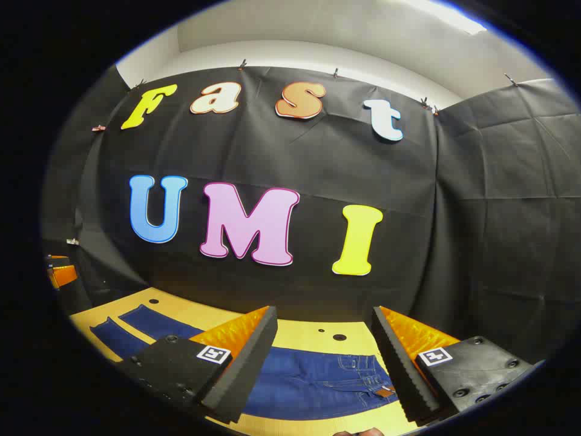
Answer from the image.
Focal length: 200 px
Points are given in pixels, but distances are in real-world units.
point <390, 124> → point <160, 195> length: 1.133 metres
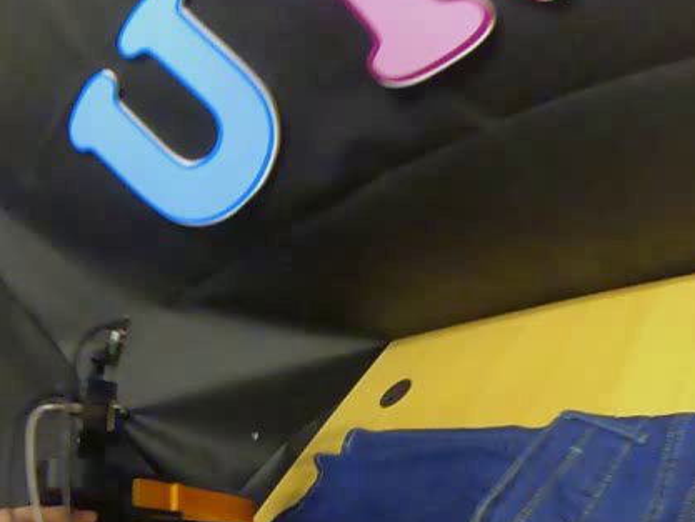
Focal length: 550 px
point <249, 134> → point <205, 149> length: 0.073 metres
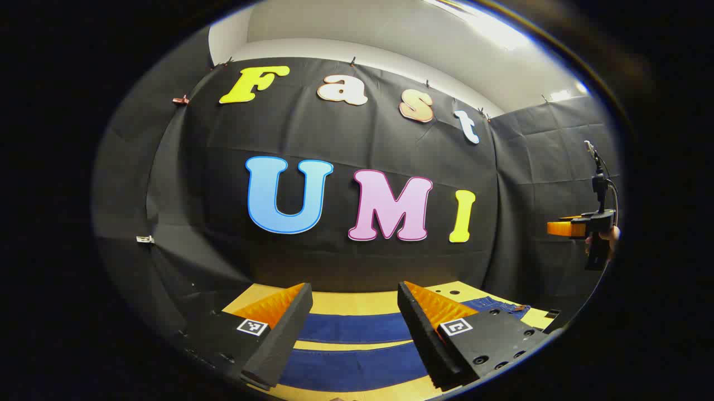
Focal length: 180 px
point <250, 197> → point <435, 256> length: 0.895 metres
